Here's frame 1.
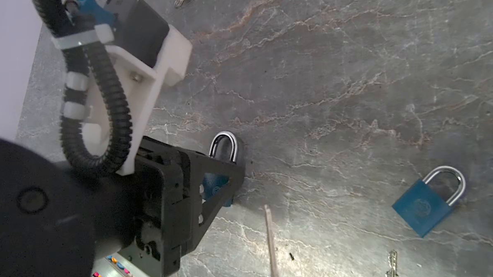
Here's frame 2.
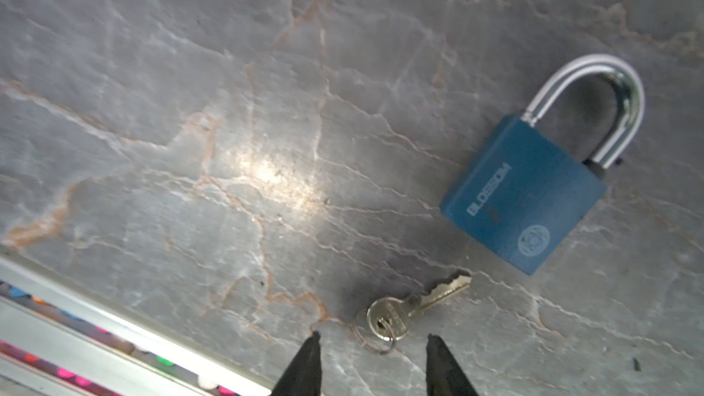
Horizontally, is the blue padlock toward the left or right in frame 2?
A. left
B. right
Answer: B
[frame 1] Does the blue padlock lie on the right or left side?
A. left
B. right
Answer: B
